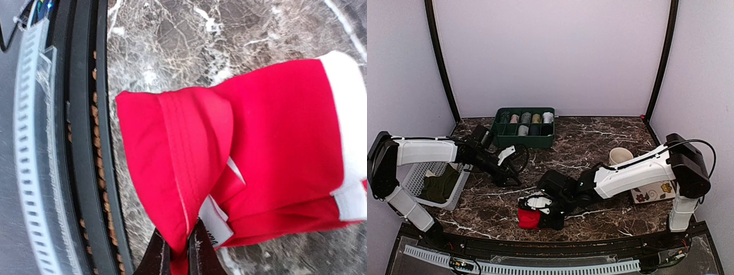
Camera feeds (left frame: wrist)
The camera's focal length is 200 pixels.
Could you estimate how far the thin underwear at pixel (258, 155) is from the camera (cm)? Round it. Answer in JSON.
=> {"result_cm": 11}
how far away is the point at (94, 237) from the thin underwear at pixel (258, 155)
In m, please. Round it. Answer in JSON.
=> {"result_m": 0.14}
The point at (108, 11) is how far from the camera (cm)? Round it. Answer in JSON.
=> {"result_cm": 15}
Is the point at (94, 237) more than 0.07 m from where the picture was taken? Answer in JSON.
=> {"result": true}
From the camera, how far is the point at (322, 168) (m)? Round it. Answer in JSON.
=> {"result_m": 0.09}
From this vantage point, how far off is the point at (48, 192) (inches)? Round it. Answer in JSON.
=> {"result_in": 6}
